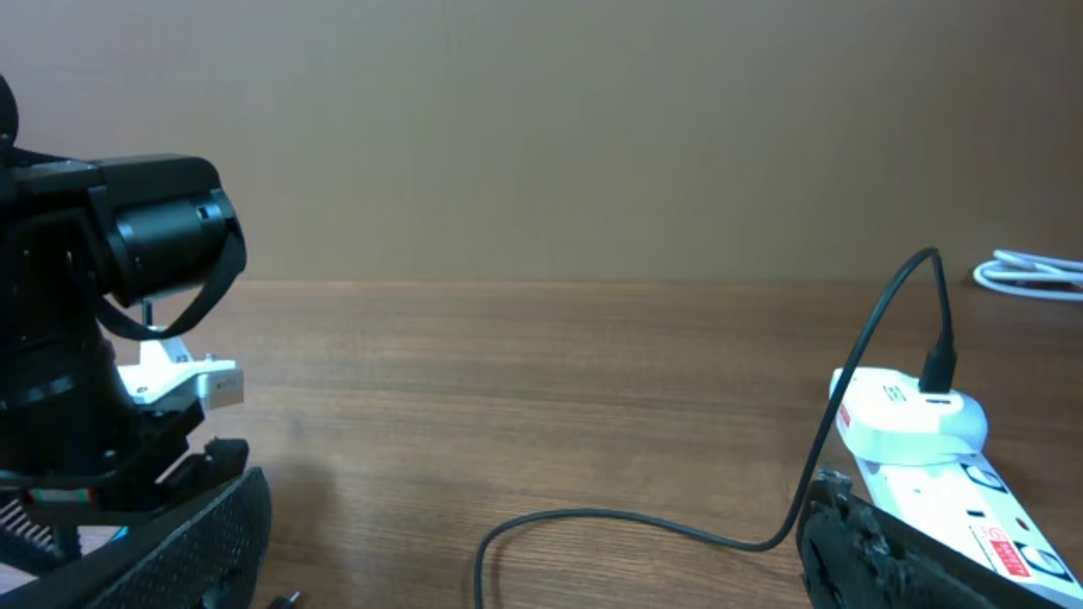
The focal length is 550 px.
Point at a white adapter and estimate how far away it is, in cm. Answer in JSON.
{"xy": [904, 425], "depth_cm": 30.0}
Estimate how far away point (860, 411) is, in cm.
31.3
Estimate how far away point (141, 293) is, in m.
0.253
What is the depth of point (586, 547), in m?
0.307
